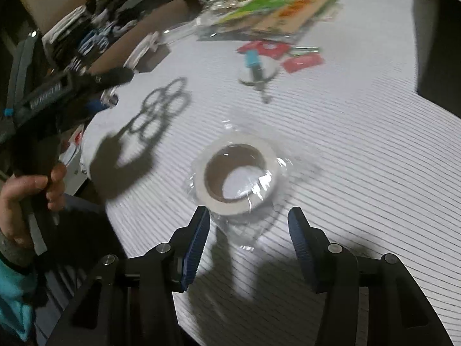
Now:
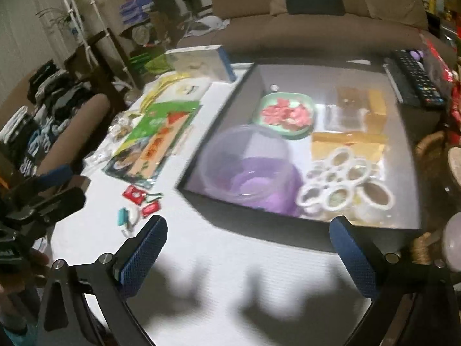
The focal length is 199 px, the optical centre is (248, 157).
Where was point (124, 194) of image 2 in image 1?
[244, 48]
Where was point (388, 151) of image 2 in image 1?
out of view
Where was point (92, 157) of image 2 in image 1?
[177, 30]
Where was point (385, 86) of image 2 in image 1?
out of view
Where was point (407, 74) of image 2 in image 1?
out of view
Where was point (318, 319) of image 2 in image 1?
out of view
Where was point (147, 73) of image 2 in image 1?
out of view
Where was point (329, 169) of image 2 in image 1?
out of view
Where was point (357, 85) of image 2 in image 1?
out of view
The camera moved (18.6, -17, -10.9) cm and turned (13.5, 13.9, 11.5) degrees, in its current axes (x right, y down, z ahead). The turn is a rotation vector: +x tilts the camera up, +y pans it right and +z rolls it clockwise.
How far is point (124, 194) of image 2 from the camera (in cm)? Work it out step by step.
In image 1: (244, 48)
Lens distortion: too large to triangulate
Depth by eye ≈ 38.9 cm
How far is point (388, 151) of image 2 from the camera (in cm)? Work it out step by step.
In image 1: out of view, so can't triangulate
Depth by eye ≈ 28.4 cm
